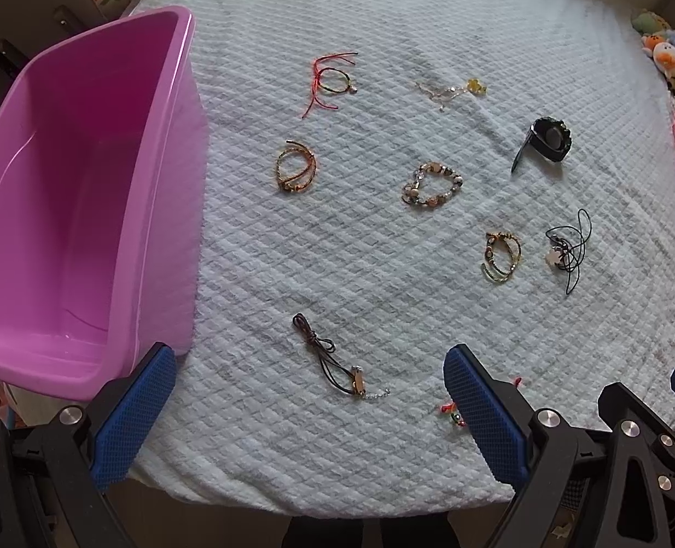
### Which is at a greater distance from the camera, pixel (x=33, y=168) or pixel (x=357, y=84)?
Pixel (x=357, y=84)

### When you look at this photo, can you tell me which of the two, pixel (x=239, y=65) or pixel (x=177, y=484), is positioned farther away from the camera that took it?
Pixel (x=239, y=65)

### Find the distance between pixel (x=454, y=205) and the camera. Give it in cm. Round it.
39cm

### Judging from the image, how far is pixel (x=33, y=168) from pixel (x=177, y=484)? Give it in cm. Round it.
41cm

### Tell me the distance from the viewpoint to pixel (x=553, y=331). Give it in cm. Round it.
36cm

